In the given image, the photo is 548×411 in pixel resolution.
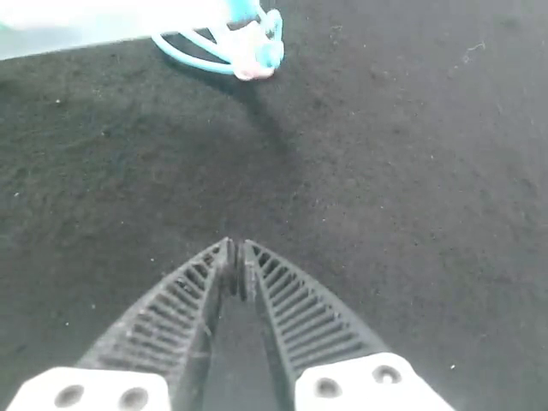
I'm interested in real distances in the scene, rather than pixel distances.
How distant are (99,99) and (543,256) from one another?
10.70 inches

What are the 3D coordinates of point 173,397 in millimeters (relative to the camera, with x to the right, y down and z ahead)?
(-19, 38, 76)

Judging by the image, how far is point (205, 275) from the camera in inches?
4.58

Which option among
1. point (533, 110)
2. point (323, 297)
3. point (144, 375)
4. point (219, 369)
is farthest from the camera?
point (533, 110)

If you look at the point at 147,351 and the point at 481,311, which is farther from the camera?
the point at 481,311

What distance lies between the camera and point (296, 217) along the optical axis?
213 millimetres

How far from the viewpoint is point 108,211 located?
20.2cm

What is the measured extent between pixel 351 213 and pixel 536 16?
24.4 centimetres

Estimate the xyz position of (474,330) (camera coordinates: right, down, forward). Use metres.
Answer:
(0.106, 0.067, 0.201)

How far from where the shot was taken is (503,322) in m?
0.204

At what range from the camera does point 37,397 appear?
0.072m

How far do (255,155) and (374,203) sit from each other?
0.074 meters

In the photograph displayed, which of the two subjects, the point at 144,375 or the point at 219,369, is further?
the point at 219,369

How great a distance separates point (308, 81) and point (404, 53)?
0.076 metres

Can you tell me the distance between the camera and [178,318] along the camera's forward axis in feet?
0.315

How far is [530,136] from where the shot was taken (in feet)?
0.842

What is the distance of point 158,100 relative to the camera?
23.2cm

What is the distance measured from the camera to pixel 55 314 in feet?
0.592

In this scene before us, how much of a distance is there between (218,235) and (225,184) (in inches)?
1.17

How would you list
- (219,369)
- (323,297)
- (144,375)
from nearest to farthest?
(144,375) < (323,297) < (219,369)

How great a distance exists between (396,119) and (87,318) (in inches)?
8.21

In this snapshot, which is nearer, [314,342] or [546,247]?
[314,342]

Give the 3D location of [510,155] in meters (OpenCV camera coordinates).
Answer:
(0.154, -0.029, 0.248)
